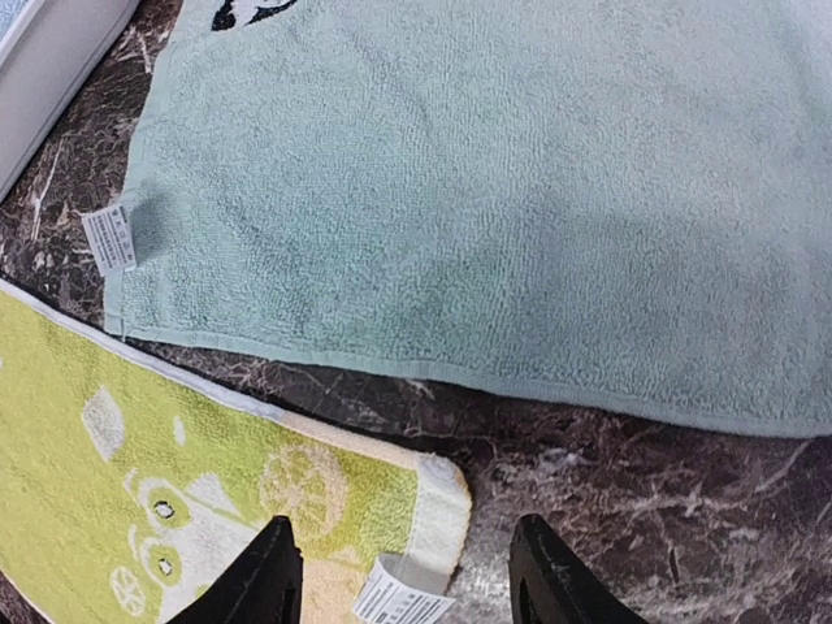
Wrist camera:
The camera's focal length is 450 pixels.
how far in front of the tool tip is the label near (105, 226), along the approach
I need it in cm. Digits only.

9.9

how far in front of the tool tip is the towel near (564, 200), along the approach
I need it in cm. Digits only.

8.7

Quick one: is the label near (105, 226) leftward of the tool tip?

yes

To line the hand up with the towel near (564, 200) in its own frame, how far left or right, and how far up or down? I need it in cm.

5.6 right; 6.0 up

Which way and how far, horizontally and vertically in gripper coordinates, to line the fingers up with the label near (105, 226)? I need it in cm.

13.0 left; 5.1 up

